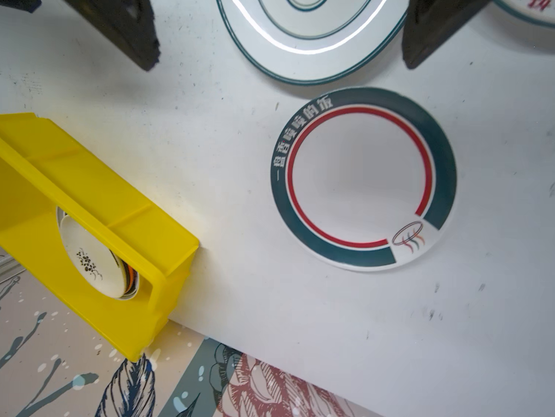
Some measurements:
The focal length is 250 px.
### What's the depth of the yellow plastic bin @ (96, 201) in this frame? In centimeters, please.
34.9 centimetres

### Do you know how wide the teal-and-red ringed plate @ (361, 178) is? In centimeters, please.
17.5 centimetres

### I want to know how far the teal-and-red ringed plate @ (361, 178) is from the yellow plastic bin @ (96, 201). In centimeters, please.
35.5 centimetres

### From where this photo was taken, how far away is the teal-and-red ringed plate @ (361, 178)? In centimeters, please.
25.6 centimetres

